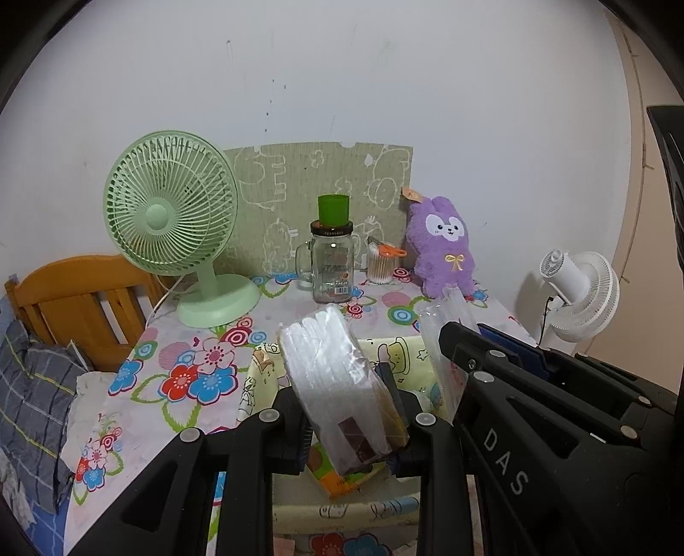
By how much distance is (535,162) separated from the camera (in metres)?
0.512

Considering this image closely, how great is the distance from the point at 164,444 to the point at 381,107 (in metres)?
0.657

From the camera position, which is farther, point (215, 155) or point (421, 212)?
point (421, 212)

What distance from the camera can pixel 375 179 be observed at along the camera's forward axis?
0.510m

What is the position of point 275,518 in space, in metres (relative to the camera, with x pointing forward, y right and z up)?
(0.105, -0.039, -0.123)

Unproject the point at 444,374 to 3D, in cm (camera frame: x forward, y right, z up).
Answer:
(12.6, 5.2, -3.9)

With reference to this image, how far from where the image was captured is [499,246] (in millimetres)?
635

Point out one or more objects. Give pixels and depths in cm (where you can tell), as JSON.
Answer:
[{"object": "purple plush rabbit", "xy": [444, 248], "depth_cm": 47.6}, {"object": "glass mug jar", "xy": [331, 265]}, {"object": "pale yellow fabric box", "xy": [406, 355], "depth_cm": 24.7}, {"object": "green desk fan", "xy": [170, 213], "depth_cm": 26.8}, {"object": "tissue pack", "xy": [337, 385], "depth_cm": 7.8}, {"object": "cotton swab jar", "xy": [380, 265], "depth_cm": 52.3}]

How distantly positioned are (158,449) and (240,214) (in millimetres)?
459

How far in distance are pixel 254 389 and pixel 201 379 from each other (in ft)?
0.567

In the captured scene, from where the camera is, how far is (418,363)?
0.831ft

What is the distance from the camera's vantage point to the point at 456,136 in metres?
0.471

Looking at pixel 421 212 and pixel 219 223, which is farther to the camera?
pixel 421 212

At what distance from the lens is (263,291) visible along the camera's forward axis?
517 mm

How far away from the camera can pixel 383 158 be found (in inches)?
19.18

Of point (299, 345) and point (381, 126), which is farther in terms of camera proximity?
point (381, 126)

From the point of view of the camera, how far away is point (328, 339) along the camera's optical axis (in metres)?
0.086

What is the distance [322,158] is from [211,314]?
36.2 cm
